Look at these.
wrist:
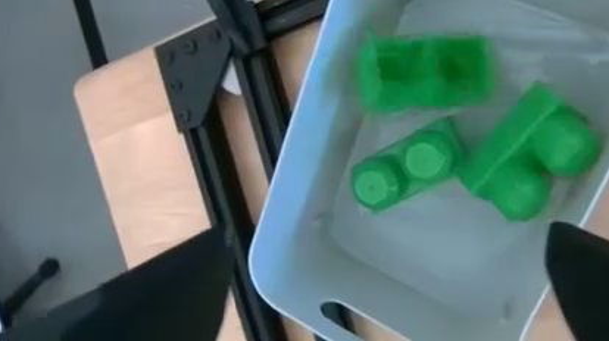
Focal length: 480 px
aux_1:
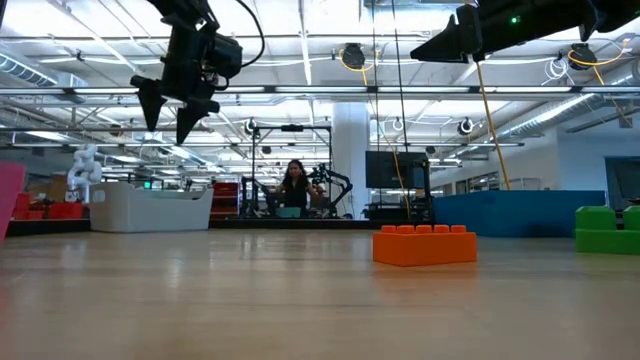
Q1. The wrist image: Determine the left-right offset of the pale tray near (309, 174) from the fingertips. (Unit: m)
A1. 0.037 meters left

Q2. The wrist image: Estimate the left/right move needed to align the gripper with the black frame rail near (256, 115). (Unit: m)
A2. 0.075 meters left

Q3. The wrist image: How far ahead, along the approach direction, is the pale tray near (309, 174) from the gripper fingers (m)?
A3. about 0.151 meters

